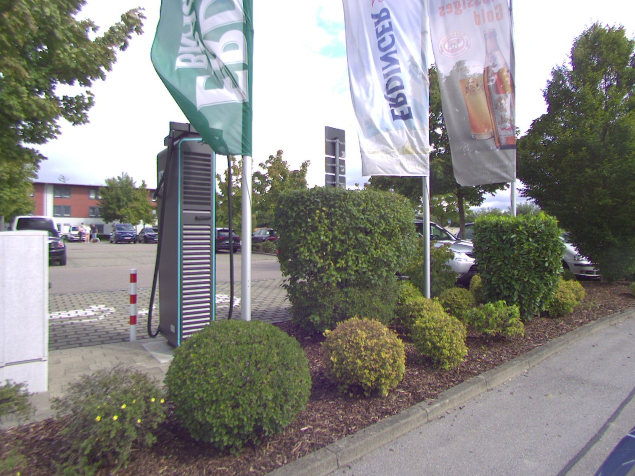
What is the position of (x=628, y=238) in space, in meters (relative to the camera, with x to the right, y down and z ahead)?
(6.93, 0.00, 9.40)

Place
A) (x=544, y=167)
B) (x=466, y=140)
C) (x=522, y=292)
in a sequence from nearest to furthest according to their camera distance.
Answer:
(x=522, y=292)
(x=466, y=140)
(x=544, y=167)

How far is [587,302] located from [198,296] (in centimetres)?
750

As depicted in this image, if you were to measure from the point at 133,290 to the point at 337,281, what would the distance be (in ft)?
8.14

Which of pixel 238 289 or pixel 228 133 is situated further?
pixel 238 289

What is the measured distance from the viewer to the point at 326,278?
14.4ft

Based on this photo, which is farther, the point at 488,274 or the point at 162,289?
the point at 488,274

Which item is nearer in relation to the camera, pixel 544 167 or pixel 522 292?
pixel 522 292

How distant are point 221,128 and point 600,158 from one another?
30.6 ft

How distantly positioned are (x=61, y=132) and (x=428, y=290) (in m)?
7.56

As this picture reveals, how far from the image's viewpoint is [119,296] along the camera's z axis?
8.42 metres

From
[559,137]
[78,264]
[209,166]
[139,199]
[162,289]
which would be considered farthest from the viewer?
[139,199]

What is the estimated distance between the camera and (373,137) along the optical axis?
5744 mm

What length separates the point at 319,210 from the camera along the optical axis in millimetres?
4774

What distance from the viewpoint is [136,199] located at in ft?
160

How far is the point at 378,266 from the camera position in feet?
16.5

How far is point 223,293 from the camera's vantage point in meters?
8.94

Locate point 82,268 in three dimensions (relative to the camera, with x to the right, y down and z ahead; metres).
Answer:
(-7.84, 0.99, 13.64)

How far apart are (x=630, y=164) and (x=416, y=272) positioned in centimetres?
510

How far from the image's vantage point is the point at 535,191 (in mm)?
9808

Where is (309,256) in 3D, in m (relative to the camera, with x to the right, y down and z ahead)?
(-0.09, 0.19, 4.42)

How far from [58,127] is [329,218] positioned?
6667 mm

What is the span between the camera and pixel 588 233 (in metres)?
9.94
